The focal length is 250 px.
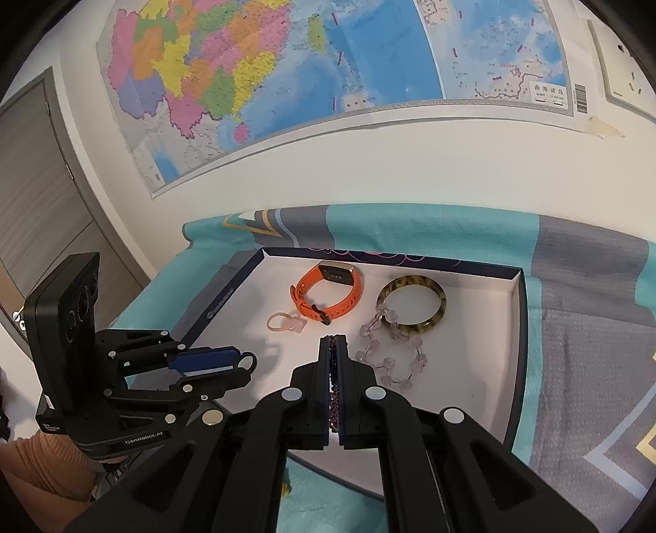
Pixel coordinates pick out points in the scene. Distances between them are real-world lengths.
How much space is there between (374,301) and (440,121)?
0.187m

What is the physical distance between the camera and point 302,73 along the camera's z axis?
0.674ft

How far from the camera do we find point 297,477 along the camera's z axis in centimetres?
13.6

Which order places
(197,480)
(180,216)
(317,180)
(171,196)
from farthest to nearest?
(180,216) > (171,196) > (317,180) > (197,480)

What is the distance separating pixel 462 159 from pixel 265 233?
12.32 inches

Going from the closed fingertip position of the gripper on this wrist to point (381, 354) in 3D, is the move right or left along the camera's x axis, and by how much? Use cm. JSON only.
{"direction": "right", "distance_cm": 3.9}

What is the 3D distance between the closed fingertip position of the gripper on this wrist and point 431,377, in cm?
8.5

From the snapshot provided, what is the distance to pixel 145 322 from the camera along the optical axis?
34.7 cm

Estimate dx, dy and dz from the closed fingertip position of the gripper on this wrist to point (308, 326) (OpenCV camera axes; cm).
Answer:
(-2.1, 0.5, 10.4)

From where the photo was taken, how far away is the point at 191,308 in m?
0.328

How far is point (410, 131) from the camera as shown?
0.688 feet

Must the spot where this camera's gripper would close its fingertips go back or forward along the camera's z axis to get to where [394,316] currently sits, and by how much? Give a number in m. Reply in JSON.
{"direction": "forward", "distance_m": 0.068}

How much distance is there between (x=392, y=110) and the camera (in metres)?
0.202

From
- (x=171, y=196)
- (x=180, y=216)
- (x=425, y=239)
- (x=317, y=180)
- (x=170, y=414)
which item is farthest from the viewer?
(x=180, y=216)

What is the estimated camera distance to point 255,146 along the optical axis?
12.25 inches

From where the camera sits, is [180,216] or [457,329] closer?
[457,329]

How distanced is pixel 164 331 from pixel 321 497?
18.3 centimetres

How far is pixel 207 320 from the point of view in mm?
259

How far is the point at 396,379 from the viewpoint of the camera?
169 mm

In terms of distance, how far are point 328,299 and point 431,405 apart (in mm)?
143

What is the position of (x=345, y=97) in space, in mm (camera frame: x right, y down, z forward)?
(16, -195, 211)

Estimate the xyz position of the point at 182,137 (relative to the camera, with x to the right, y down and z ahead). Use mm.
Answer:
(-282, -278, 361)

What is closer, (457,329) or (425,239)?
(457,329)

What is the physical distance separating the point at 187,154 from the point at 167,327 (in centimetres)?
32.8

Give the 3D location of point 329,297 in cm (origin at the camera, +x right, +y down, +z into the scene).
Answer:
(-0.1, 1.5, 25.2)

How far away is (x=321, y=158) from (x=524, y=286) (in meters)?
0.260

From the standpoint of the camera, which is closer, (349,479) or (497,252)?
(349,479)
